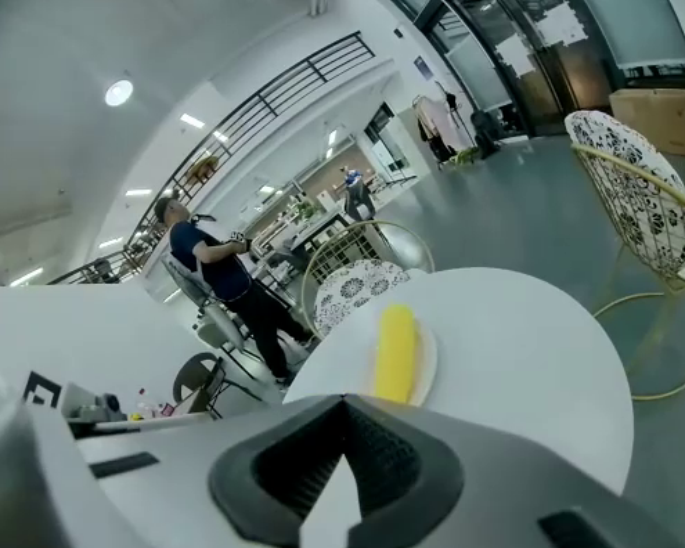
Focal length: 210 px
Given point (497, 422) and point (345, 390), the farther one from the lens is point (345, 390).
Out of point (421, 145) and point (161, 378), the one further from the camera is point (421, 145).
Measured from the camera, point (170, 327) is 2.78 metres away.
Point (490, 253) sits 1.39 metres from the camera.
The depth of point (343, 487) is 0.17 metres.
